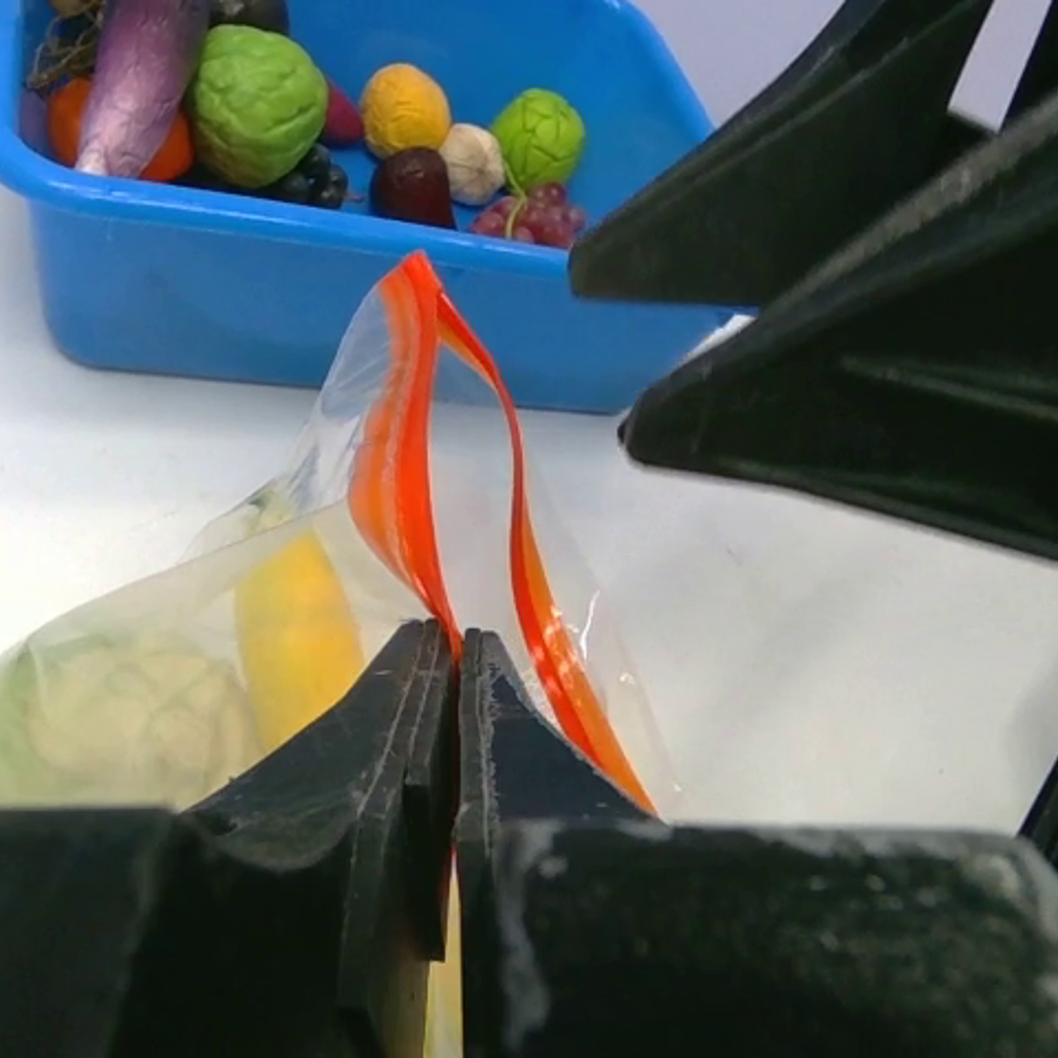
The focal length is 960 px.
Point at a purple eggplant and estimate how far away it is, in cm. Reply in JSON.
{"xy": [148, 54], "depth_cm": 41.1}
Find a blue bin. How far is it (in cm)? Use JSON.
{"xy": [206, 285], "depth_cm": 40.9}
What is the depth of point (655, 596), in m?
0.512
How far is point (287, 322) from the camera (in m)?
0.442
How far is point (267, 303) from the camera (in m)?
0.426
